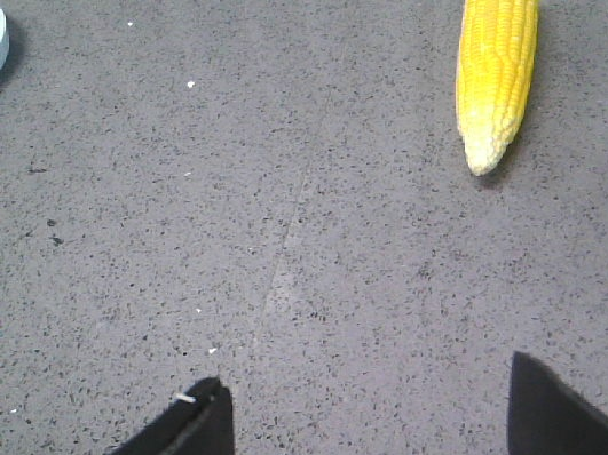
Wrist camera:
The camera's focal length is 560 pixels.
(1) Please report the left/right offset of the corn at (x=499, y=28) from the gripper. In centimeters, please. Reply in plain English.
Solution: Centering the tool tip on the corn at (x=499, y=28) calls for a sideways translation of 8.1 centimeters right.
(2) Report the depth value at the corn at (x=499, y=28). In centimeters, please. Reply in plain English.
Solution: Measured from the camera, the corn at (x=499, y=28) is 35.9 centimeters away.
